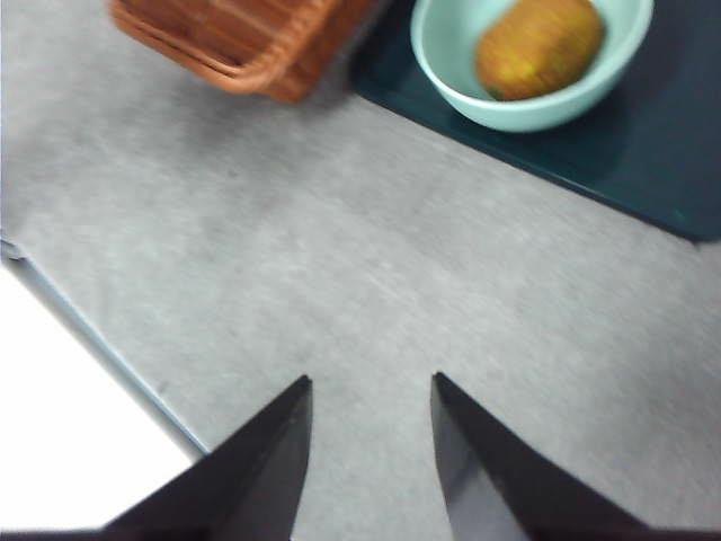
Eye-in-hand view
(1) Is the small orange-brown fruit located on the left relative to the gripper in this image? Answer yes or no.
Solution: no
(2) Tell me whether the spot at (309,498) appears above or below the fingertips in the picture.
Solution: below
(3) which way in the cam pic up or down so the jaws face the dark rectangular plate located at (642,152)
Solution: up
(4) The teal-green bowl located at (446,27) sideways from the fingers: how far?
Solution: right: 0.046 m
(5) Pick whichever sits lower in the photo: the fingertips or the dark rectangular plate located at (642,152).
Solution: the fingertips
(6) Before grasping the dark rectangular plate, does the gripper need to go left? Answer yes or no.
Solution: no
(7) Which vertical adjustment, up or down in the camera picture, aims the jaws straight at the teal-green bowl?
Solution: up
